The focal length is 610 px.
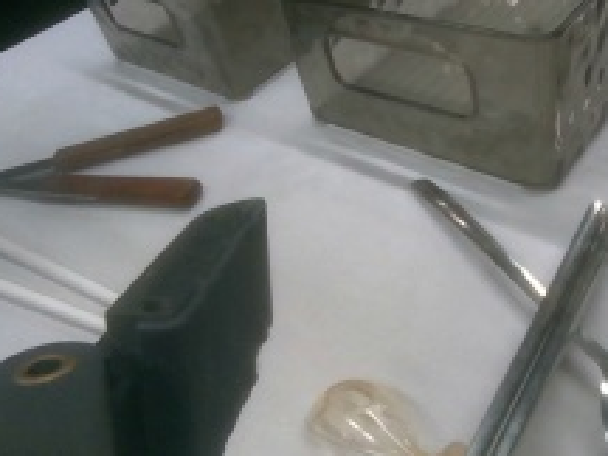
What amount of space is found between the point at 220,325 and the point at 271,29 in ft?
1.079

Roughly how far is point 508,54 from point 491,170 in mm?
65

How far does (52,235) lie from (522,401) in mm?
251

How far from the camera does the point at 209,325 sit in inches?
2.96

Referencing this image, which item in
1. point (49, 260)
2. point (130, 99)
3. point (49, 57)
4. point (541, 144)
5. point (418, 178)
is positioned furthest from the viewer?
point (49, 57)

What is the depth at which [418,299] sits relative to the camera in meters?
0.237

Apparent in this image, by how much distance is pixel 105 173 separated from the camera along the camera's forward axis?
1.197ft

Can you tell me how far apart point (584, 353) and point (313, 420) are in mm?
95

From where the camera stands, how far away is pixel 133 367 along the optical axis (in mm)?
69

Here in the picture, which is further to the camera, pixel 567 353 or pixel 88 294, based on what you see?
pixel 88 294

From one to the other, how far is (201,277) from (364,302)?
17.3 cm

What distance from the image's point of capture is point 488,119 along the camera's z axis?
24.8 cm

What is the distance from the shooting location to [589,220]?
0.220 meters

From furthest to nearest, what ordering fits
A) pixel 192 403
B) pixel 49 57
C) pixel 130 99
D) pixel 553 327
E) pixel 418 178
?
pixel 49 57
pixel 130 99
pixel 418 178
pixel 553 327
pixel 192 403

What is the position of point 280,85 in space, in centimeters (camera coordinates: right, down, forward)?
(-1.4, -8.9, 38.7)

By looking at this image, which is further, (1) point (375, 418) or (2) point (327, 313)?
(2) point (327, 313)

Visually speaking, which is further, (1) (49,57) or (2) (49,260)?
(1) (49,57)

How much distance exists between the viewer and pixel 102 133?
398 mm

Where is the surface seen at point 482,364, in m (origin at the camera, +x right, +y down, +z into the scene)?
(0.062, 0.048, 0.208)

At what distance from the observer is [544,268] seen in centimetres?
22.8

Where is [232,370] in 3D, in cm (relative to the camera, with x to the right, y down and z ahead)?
(-0.9, 1.8, 8.3)

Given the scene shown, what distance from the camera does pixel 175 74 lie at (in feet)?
1.377

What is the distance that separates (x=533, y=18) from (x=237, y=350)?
0.351 meters
